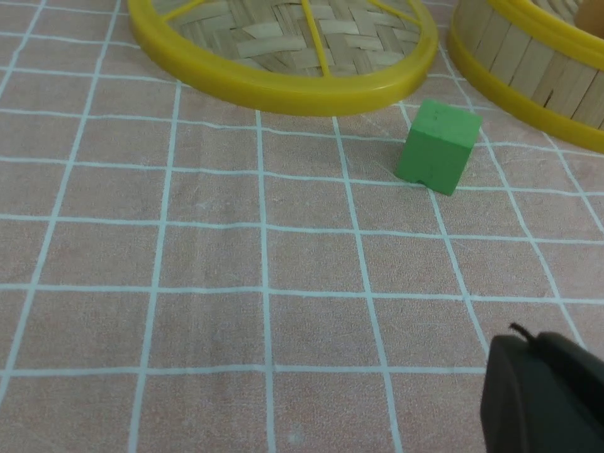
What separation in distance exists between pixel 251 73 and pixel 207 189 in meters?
0.09

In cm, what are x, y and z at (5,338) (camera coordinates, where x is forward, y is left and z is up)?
(21.5, 11.2, -4.2)

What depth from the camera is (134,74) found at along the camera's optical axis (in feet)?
1.14

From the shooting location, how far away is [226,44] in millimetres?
352

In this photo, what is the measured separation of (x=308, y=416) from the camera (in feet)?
0.70

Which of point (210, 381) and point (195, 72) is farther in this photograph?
point (195, 72)

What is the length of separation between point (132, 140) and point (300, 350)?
0.497 feet

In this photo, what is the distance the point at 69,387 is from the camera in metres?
0.21

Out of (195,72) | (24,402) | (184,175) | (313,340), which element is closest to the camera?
(24,402)

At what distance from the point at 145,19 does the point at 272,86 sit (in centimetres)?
9.6

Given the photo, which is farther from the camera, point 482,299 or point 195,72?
point 195,72

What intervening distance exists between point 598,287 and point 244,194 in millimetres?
184

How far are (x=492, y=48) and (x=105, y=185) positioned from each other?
0.27 meters

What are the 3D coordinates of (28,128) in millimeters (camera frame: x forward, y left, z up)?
(299, 142, 51)

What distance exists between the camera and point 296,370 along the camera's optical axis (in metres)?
0.23

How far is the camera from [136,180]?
11.21 inches

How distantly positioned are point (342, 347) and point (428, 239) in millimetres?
84

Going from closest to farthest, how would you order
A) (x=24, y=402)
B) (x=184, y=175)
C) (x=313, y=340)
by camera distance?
1. (x=24, y=402)
2. (x=313, y=340)
3. (x=184, y=175)

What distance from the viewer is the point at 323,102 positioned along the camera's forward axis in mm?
343

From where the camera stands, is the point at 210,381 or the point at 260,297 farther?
the point at 260,297

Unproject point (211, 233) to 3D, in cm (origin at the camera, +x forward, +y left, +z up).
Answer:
(26.9, 4.3, -0.3)

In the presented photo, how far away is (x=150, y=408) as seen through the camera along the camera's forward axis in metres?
0.20

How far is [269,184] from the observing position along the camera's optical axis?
0.982 ft
